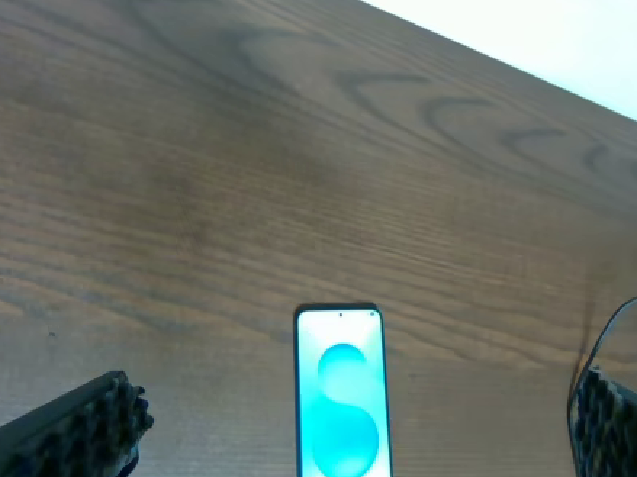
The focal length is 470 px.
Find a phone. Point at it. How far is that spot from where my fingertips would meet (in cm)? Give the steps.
Where the fingertips would meet: at (360, 405), depth ≈ 9.5 cm
Phone: at (340, 367), depth ≈ 36.8 cm
Ahead = object depth − fingertip depth = 36.8 − 9.5 = 27.3 cm
Right of the fingertips ≈ -1.9 cm
Down from the fingertips ≈ 6.7 cm
Total distance = √(ahead² + right² + down²) = √(27.3² + (-1.9)² + 6.7²) = 28.2 cm
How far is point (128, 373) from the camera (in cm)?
31.1
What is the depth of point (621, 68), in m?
0.561
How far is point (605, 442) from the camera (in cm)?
9.0
